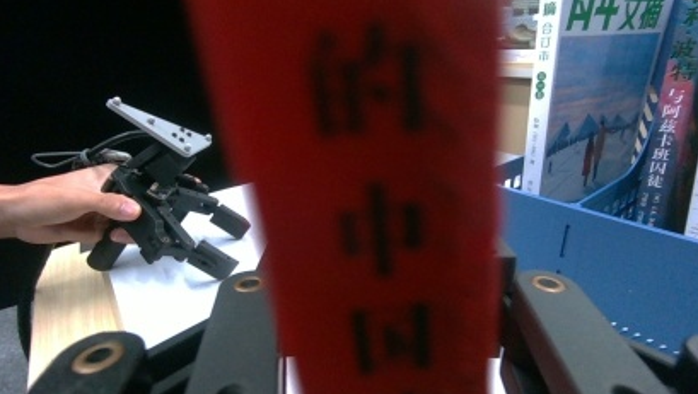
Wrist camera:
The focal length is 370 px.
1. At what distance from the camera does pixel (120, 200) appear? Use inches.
11.8 inches
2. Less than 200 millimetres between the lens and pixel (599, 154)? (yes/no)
no
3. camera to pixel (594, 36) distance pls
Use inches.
12.4 inches
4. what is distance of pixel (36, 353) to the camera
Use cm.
28.6 centimetres
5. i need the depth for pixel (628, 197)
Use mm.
306 millimetres
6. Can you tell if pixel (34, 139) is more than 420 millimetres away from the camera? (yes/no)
yes
